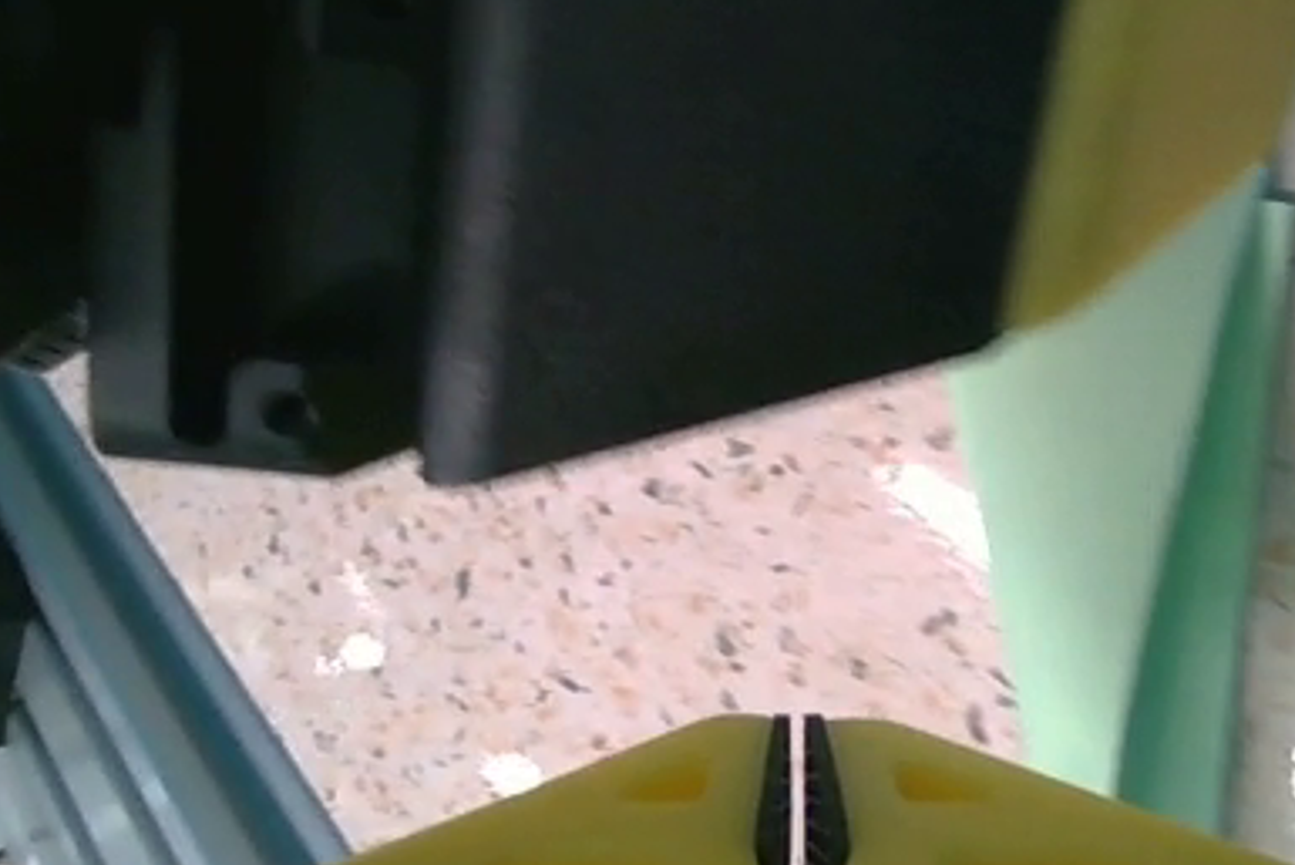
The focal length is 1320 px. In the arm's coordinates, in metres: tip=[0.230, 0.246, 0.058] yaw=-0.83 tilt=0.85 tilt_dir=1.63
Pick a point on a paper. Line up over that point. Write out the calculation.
Paper: at (1111, 479)
Spot straight below the gripper: (1155, 638)
Error right in the picture ≈ -0.004 m
Error up in the picture ≈ 0.016 m
Picture right, in the arm's axes = (cos(yaw), sin(yaw)) = (cos(-0.83), sin(-0.83)) = (0.675, -0.738)
Picture up, in the arm's axes = (-sin(yaw), cos(yaw)) = (0.738, 0.675)
Move = error right · picture right + error up · picture up = -0.004 · (0.675, -0.738) + 0.016 · (0.738, 0.675) = (0.009, 0.014) m
Target = tip + move = (0.230, 0.246) + (0.009, 0.014) = (0.239, 0.260) m
Length of the move = √(0.009² + 0.014²) = 0.017 m
Lined up already (within 0.02 m)? 0.017 < 0.02, so yes
